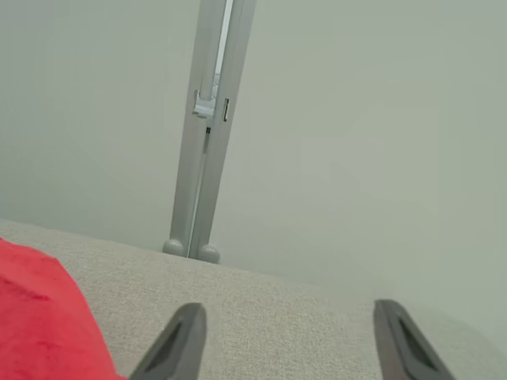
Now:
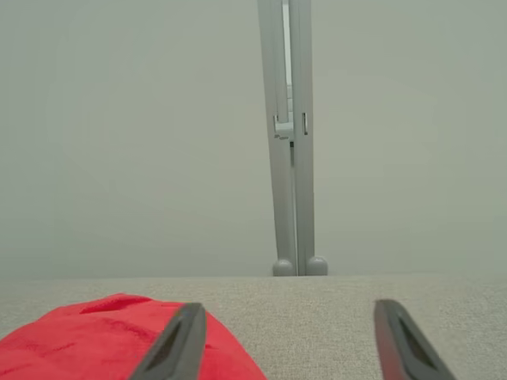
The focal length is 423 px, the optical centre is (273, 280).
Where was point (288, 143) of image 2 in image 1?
[205, 127]
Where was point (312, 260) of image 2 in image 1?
[205, 247]
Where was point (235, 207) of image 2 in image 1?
[135, 175]
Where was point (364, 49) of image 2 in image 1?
[298, 57]
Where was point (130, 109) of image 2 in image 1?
[41, 38]
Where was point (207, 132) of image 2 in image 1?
[122, 89]
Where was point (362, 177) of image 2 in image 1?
[269, 179]
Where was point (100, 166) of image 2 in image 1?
out of view
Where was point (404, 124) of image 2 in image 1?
[318, 140]
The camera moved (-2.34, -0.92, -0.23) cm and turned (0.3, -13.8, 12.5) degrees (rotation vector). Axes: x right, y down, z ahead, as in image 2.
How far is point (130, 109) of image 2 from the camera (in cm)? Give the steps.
In image 1: (41, 38)
Lens distortion: too large to triangulate
Depth ≈ 71.7 cm
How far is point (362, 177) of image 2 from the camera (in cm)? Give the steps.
In image 1: (269, 179)
Lens distortion: small
Without the rotation = (269, 179) rotated by (-0.3, 13.8, -12.5) degrees = (349, 171)
Disparity in x = 349 - 362 = -13 px
Pixels from centre = 349 - 273 = 76 px
Depth = (focal length * move right - pixels from centre * move ahead) / disparity = (423 * (-2.34) - 76 * (-0.23)) / (-13) = (-989.82 - (-17.48)) / (-13) = -972.34 / (-13) = 74.8 cm
